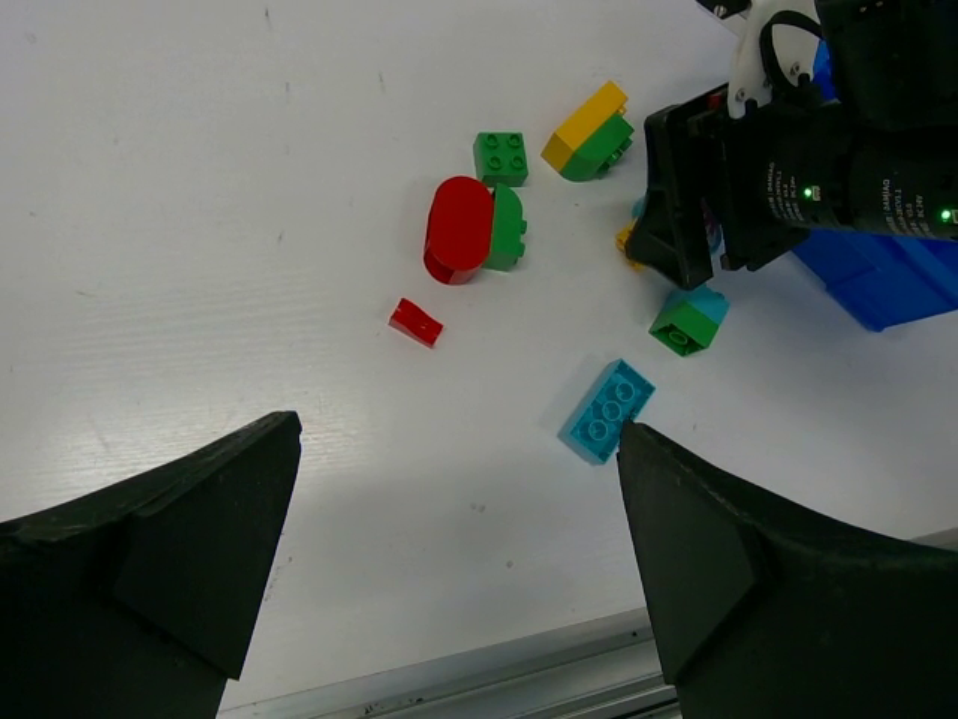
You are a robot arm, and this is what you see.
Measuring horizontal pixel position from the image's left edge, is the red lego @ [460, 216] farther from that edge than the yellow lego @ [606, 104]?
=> No
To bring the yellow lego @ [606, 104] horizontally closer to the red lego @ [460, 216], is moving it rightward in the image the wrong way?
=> Yes
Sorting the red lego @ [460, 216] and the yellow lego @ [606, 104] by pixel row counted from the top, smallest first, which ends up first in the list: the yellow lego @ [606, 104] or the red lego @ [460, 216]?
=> The yellow lego
